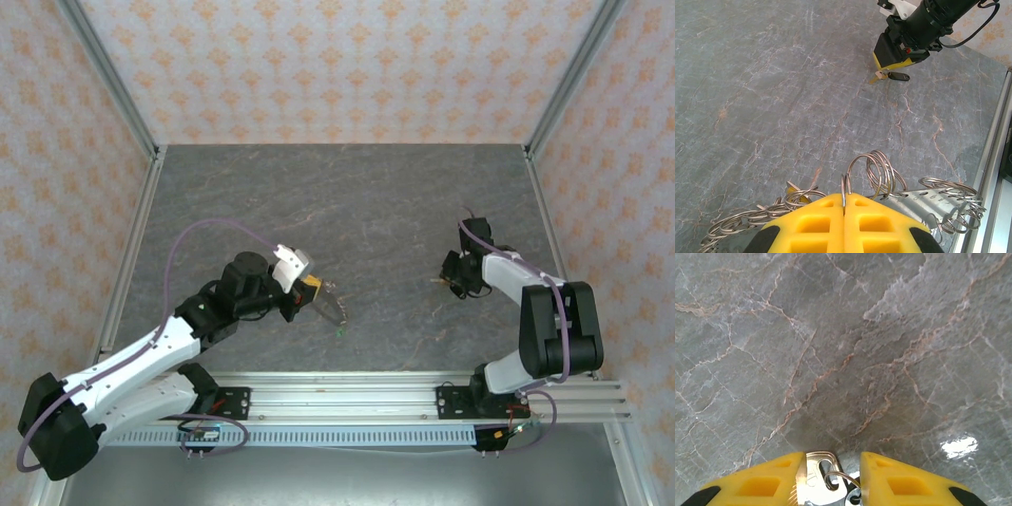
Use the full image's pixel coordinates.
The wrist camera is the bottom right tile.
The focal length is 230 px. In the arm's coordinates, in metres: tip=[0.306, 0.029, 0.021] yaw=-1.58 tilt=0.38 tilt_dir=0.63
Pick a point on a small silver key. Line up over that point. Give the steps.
Small silver key: pixel (817, 474)
Spot straight below the gripper: (837, 453)
Offset right in the picture ≈ -0.010 m
Offset up in the picture ≈ -0.011 m
Picture right, in the arm's axes = (cos(yaw), sin(yaw)) = (cos(-1.58), sin(-1.58)) = (-0.009, -1.000)
Picture up, in the arm's axes = (-sin(yaw), cos(yaw)) = (1.000, -0.009)
Move = offset right × picture right + offset up × picture up = -0.010 × (-0.009, -1.000) + (-0.011) × (1.000, -0.009) = (-0.011, 0.010) m
Goal = tip + move = (0.306, 0.029) + (-0.011, 0.010) = (0.295, 0.039) m
Length of the move = √((-0.011)² + 0.010²) = 0.015 m
Lined up before moving (within 0.02 m)? 0.015 < 0.02, so yes
